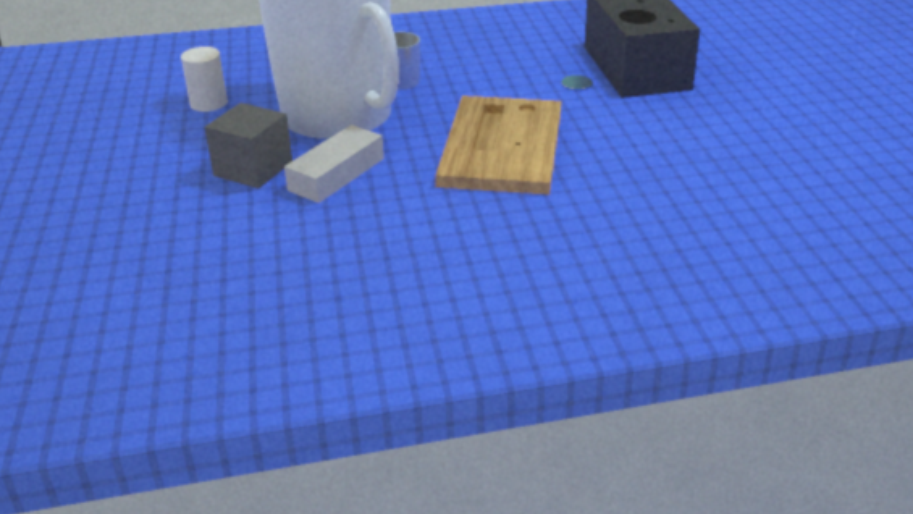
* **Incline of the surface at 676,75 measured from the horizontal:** 90 deg
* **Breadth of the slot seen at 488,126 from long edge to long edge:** 15 mm
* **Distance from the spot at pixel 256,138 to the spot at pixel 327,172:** 51 mm
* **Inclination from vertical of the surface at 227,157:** 0 deg
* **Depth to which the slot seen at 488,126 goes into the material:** 7 mm
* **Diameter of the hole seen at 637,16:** 30 mm
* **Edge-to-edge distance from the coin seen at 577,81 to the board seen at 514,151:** 38 mm
